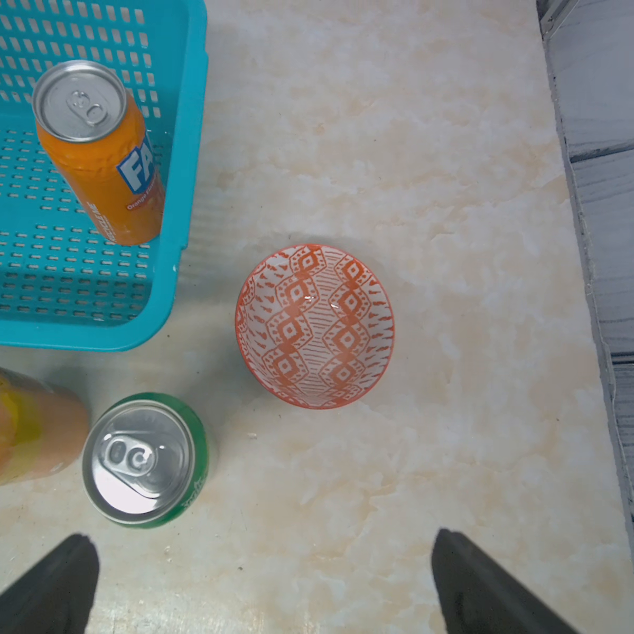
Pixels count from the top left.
What's the horizontal direction, as seen in this image, that the orange can at (x=92, y=128) should be moved to line up with the gripper?
Answer: right
in this photo, which way does the patterned orange dish at (x=314, y=315) have to slide to end up at the orange can at (x=92, y=128): right or left?
Answer: left
in the image, relative to the patterned orange dish at (x=314, y=315), is the green can at (x=148, y=458) left or right?
Answer: left
To be at the patterned orange dish at (x=314, y=315), must the green can at (x=148, y=458) go farther from the camera or closer to it?
Answer: farther
Is advancing the gripper 30 cm too little to take its fingertips up to the orange can at (x=92, y=128)?
Answer: no
Up or down: where is the green can at (x=148, y=458) in the image relative to the orange can at (x=92, y=128)?
Answer: down
